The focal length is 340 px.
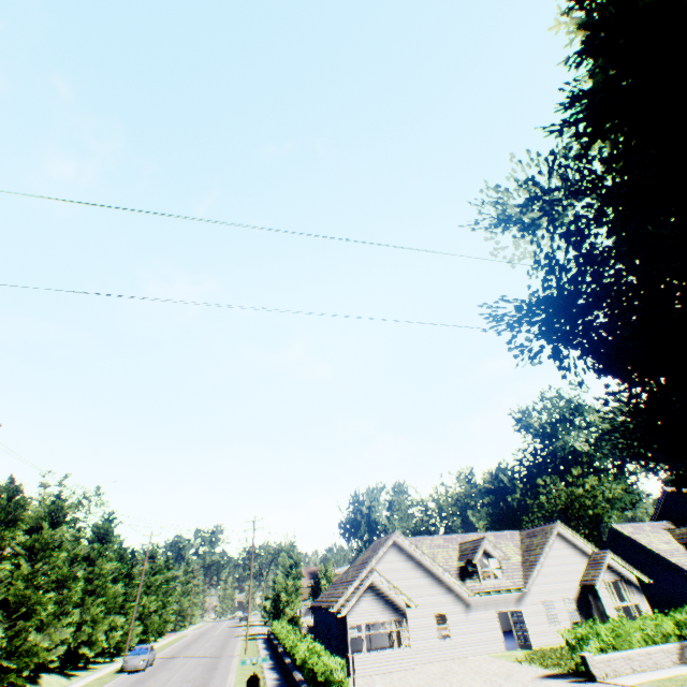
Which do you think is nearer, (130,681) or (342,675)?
(342,675)

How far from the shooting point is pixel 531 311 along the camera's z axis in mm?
7762

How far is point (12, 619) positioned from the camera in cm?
2130

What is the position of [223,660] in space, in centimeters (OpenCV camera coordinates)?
(-1083, 2871, 3109)

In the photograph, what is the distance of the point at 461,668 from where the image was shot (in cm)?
2055

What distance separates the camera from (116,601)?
3603 cm

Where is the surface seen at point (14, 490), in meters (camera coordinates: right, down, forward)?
(-19.67, 8.76, 20.53)

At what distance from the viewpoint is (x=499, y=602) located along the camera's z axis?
84.5 ft

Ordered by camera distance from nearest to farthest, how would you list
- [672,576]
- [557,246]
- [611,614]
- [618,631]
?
[557,246]
[618,631]
[611,614]
[672,576]

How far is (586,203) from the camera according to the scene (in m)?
7.87

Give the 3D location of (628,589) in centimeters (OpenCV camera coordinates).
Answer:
(2336, 2019, 2816)

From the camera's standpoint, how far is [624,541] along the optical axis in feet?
118

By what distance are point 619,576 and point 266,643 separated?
36426mm

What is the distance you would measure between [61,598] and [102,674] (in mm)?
9207

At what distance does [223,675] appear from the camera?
24.8m

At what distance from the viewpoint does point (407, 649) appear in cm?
2205

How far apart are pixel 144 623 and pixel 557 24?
220 ft

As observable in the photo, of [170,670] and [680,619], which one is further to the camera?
[170,670]

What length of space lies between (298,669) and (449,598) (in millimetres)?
11764

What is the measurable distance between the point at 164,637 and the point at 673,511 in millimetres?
78698

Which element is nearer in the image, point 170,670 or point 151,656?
point 170,670

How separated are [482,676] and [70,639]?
95.2 ft

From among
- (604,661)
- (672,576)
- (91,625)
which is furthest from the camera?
(672,576)
